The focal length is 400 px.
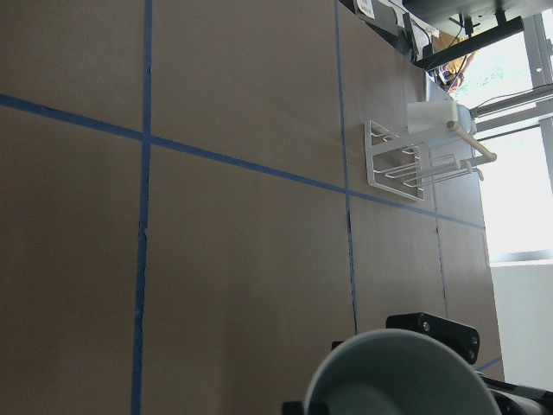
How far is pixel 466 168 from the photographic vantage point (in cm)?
81.7

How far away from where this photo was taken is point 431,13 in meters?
1.051

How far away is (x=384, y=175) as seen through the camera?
2.748ft

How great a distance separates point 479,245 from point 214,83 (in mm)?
1029

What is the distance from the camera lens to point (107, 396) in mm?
367

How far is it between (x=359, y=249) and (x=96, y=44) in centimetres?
51.4

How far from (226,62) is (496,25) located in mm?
904

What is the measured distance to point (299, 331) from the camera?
572mm

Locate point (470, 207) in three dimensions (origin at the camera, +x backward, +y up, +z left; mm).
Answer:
(-1222, 6, -589)

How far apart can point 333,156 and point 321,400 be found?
502 mm

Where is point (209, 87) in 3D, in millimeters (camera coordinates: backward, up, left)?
(-518, 157, 87)

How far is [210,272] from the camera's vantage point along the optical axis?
473mm

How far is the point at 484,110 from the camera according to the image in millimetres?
1320

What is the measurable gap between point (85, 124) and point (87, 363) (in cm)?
22.4

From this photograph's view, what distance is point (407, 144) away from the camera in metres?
0.741

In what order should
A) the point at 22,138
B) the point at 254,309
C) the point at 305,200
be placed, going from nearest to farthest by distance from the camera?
the point at 22,138 < the point at 254,309 < the point at 305,200

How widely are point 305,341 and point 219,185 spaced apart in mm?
258

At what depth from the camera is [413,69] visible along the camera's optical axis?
1.053m

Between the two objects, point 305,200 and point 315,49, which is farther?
point 315,49

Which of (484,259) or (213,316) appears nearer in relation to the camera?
(213,316)

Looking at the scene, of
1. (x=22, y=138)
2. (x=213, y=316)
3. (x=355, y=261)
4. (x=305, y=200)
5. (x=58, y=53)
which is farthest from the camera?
(x=355, y=261)

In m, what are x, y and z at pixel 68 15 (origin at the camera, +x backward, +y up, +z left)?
(-0.396, 0.193, 0.206)

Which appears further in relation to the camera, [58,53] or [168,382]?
[168,382]
